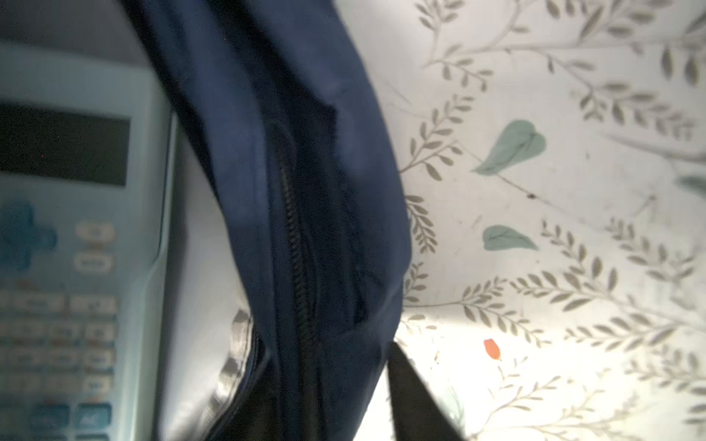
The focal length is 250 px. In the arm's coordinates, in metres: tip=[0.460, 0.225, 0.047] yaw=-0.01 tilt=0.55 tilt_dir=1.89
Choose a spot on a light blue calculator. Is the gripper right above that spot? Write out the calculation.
Light blue calculator: at (75, 229)
Going straight down, the gripper lands at: (350, 322)
Error right in the picture ≈ -0.088 m
Error up in the picture ≈ 0.045 m
Picture right, in the arm's axes = (cos(yaw), sin(yaw)) = (cos(-0.01), sin(-0.01)) = (1.000, -0.010)
Picture up, in the arm's axes = (-sin(yaw), cos(yaw)) = (0.010, 1.000)
Move = error right × picture right + error up × picture up = -0.088 × (1.000, -0.010) + 0.045 × (0.010, 1.000) = (-0.088, 0.046) m
Target = tip + move = (0.460, 0.225) + (-0.088, 0.046) = (0.372, 0.271) m
Distance to move = √((-0.088)² + 0.046²) = 0.099 m
Lined up (within 0.02 m)? 0.099 ≥ 0.02, so no
